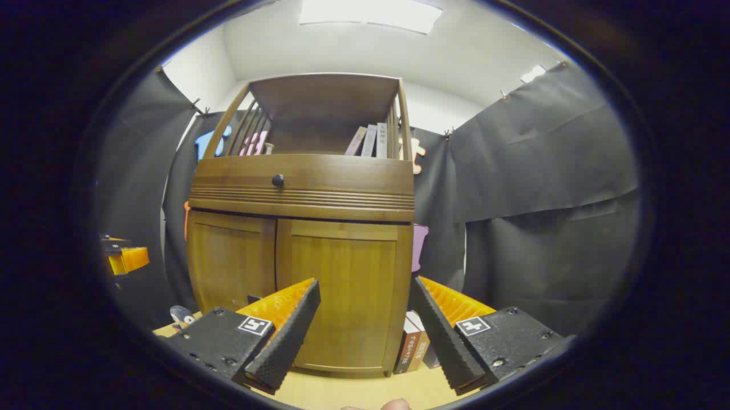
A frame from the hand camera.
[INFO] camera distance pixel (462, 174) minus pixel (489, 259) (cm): 31.3
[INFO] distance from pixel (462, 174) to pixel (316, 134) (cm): 93.0
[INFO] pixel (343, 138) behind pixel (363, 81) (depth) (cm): 23.6
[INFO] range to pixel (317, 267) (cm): 32.5
